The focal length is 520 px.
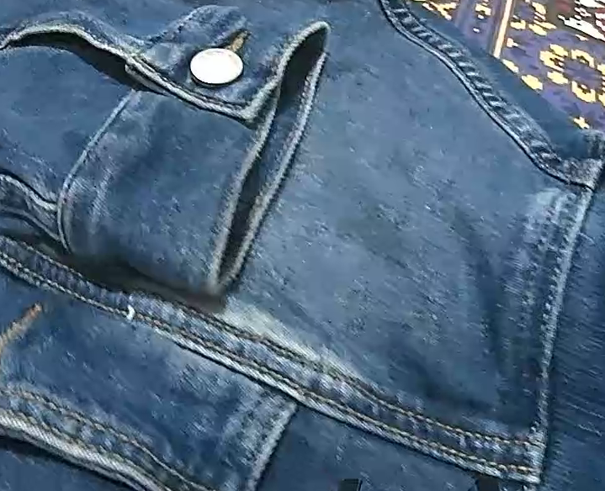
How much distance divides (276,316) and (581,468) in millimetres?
91

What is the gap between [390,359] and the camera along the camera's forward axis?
0.14 metres

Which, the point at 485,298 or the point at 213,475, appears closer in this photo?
the point at 213,475

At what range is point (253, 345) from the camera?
0.14 m

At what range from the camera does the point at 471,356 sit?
5.36 inches

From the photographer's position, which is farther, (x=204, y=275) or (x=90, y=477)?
(x=204, y=275)

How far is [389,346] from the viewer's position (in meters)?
0.14

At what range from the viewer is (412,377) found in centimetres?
13.6

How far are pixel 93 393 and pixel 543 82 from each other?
0.23 metres

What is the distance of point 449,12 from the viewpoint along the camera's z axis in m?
0.25

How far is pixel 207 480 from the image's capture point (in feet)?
0.37

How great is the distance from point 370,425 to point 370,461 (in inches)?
0.40

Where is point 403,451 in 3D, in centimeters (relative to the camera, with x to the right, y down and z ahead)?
(2.6, 5.4, 12.6)

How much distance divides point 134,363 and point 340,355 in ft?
0.19

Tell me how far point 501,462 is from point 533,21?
25.5cm

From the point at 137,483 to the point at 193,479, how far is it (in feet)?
0.05

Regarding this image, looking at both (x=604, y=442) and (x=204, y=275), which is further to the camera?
(x=204, y=275)

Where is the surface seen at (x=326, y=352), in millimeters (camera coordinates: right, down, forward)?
(6, 30, 141)

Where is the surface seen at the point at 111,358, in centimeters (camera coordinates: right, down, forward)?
(-5.4, 2.8, 13.5)

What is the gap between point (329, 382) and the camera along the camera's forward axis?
13.6 centimetres

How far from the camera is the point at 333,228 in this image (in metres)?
0.16
